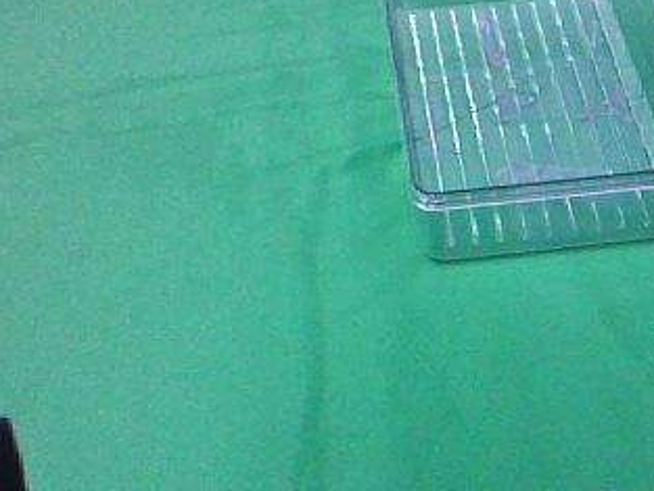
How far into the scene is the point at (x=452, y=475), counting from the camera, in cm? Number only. 38.4
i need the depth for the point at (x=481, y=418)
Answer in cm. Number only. 39.8
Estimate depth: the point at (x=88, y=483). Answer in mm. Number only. 399
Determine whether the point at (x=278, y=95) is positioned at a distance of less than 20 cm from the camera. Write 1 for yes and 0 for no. 0
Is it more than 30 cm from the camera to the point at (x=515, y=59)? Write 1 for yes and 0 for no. 1
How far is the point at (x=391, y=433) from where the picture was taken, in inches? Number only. 15.7
